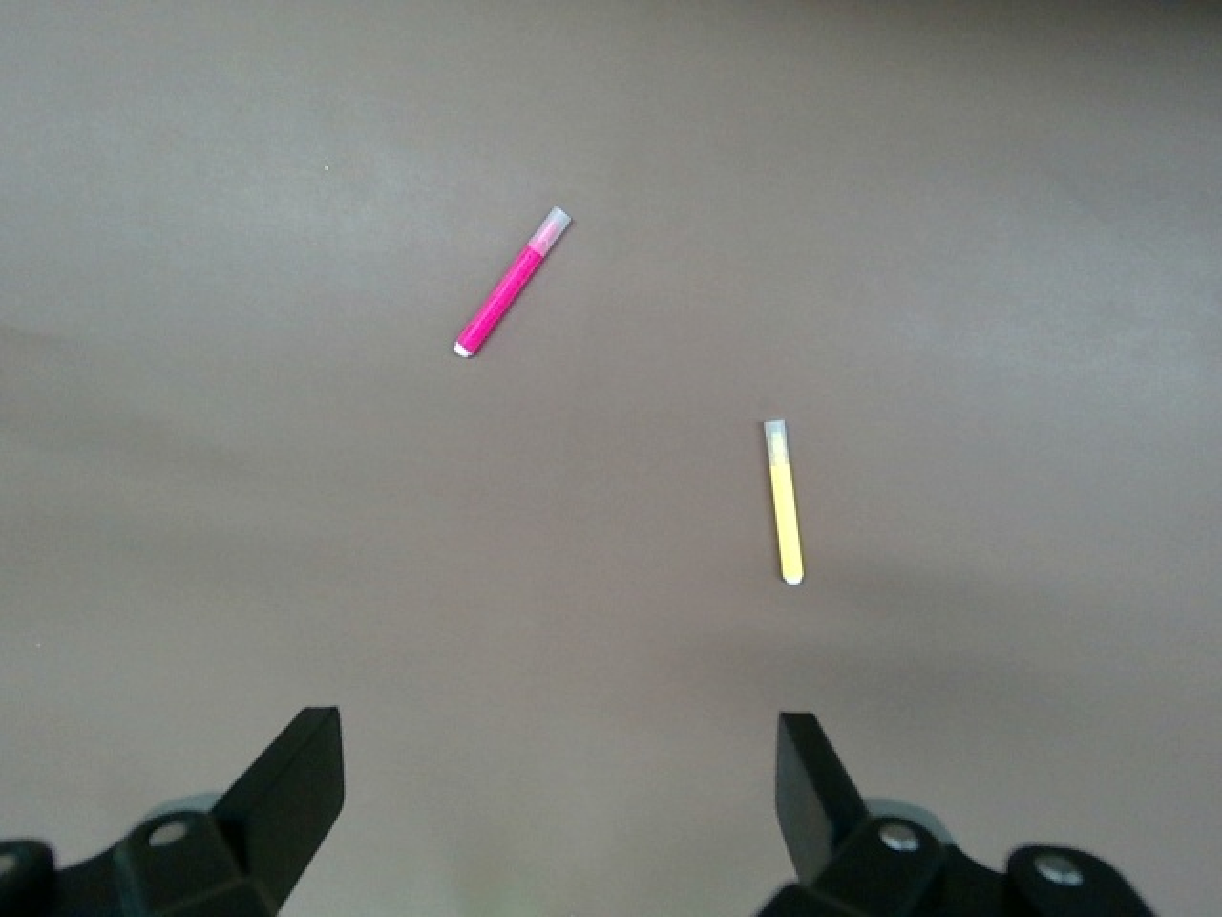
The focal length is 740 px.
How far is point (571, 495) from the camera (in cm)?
59.2
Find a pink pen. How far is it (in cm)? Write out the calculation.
Position in the image: (558, 220)
Edge pixels: (459, 355), (565, 212)
Apparent size = sqrt((565 - 459)**2 + (355 - 212)**2) = 178 px
Actual size ~ 13.4 cm
Depth = focal length * actual size / apparent size = 740 * 13.4 / 178 = 55.7 cm
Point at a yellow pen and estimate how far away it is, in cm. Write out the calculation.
Position in the image: (774, 430)
Edge pixels: (774, 420), (794, 583)
Apparent size = sqrt((794 - 774)**2 + (583 - 420)**2) = 164 px
Actual size ~ 13.3 cm
Depth = focal length * actual size / apparent size = 740 * 13.3 / 164 = 60.0 cm
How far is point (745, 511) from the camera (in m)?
0.590
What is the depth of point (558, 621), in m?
0.609
